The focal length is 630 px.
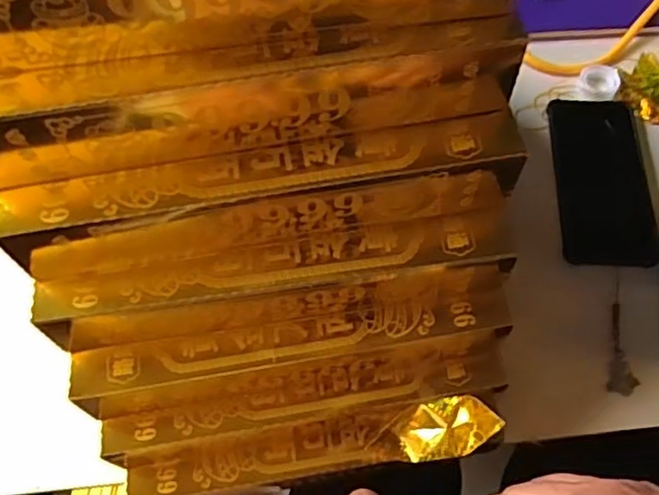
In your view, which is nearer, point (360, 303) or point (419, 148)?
point (419, 148)

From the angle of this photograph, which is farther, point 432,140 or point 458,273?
point 458,273

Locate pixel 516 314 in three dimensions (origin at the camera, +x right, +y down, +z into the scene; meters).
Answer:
(0.149, 0.053, 0.498)

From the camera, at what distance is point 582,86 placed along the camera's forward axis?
58.5 cm

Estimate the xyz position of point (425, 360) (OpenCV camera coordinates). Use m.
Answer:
(0.056, 0.066, 0.369)

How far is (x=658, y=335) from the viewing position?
0.468 metres

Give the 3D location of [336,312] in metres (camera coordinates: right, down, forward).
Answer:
(0.004, 0.035, 0.342)

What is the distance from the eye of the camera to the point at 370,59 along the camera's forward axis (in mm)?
267

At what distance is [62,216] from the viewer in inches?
10.80

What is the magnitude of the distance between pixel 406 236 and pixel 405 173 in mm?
42

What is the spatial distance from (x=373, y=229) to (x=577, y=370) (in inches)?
9.47

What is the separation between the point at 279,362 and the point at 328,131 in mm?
124

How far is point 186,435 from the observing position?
0.361m

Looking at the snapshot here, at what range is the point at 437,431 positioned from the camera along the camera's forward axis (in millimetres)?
370

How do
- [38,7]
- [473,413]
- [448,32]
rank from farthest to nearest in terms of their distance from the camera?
1. [473,413]
2. [448,32]
3. [38,7]

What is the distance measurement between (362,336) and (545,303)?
0.720ft

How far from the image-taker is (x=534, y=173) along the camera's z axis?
1.753 ft

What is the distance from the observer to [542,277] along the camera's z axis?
0.504 m

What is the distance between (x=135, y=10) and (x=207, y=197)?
78 millimetres

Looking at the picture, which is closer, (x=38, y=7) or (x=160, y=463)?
(x=38, y=7)

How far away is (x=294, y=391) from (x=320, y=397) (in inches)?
0.62

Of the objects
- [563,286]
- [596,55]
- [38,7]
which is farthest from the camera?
[596,55]

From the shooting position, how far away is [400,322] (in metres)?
0.340
